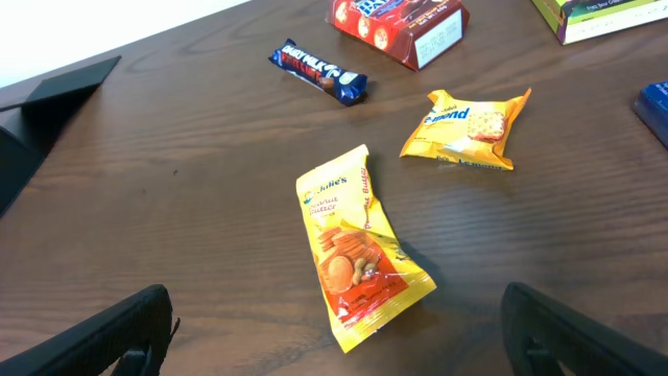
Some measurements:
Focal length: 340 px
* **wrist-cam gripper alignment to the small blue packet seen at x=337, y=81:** 0.4 centimetres to the right, 2.9 centimetres up
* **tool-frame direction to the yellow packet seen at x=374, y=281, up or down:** down
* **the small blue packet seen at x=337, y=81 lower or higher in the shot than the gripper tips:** higher
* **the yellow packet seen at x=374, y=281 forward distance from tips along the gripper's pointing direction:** 8.2 centimetres
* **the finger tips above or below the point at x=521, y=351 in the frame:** above
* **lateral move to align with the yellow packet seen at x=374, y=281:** 2.4 centimetres to the right
